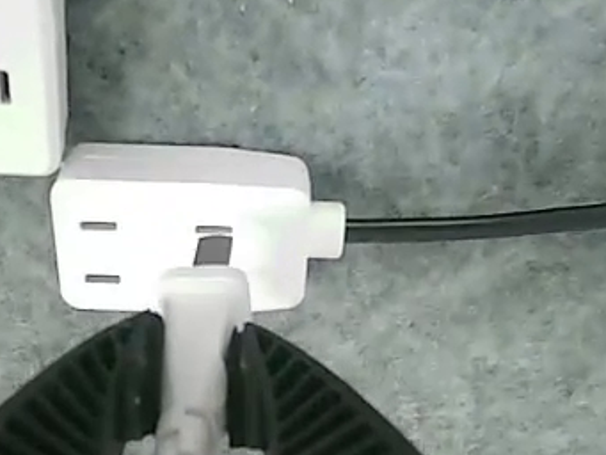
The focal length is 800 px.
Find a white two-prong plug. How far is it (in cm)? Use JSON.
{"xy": [201, 297], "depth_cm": 13.3}
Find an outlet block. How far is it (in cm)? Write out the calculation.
Position in the image: (118, 221)
Edge pixels: (52, 227), (345, 227)
Apparent size = 345 - 52 = 293 px
Physical size ≈ 5.7 cm
Depth = focal length * physical size / apparent size = 800 * 5.7 / 293 = 15.6 cm
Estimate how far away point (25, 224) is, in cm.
17.4
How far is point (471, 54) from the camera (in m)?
0.154
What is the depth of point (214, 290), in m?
0.134
